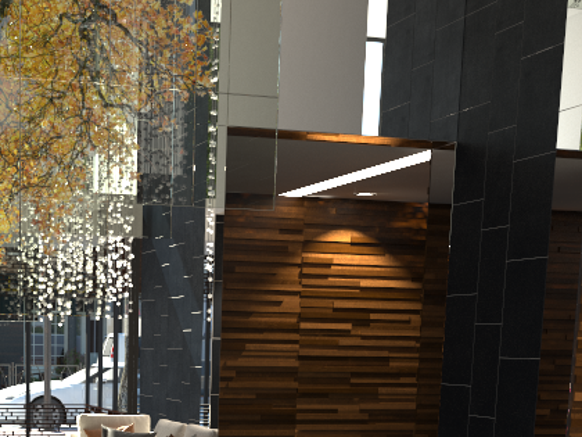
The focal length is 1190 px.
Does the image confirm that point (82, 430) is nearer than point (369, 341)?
Yes

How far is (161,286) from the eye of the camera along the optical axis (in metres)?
7.30

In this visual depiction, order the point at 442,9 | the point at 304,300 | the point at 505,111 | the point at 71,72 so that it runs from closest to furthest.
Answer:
the point at 71,72
the point at 505,111
the point at 442,9
the point at 304,300

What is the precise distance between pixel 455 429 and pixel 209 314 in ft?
5.76

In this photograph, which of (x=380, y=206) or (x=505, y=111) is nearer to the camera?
(x=505, y=111)

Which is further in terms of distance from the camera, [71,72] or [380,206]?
[380,206]

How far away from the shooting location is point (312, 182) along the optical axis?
10.0m

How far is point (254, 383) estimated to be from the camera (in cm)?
1057

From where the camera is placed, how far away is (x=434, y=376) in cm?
808

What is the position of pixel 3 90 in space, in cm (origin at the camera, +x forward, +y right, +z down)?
(612, -140, -61)

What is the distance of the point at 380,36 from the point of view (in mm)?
7979

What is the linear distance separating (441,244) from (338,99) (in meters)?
1.16

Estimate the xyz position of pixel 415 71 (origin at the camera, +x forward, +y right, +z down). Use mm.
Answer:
(8056, 736, -842)

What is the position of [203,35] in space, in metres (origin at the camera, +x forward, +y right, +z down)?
(6.55, -0.46, -0.89)

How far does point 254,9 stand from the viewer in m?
6.67

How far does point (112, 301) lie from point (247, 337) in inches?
139

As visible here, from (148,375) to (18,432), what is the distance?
87cm

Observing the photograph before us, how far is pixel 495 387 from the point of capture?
7.40m

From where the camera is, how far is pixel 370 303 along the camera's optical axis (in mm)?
11077

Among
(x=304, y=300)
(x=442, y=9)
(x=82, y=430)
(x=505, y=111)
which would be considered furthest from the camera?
(x=304, y=300)

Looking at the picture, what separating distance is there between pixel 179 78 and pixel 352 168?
2989mm

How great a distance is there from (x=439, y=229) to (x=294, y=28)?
1574mm

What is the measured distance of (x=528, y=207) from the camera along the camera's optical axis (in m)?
7.32
